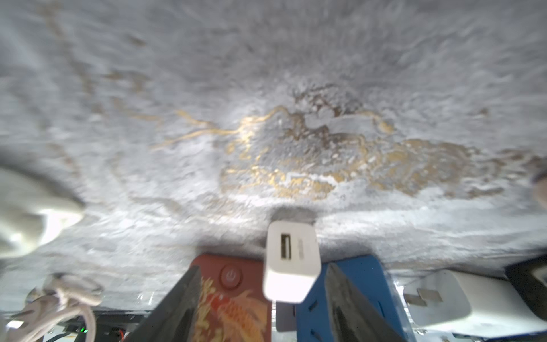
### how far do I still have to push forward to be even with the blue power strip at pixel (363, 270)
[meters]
The blue power strip at pixel (363, 270) is 0.017 meters ahead.

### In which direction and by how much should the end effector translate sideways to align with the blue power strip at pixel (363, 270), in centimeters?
It's 5.9 centimeters right.

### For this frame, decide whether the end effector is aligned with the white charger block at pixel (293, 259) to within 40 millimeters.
yes

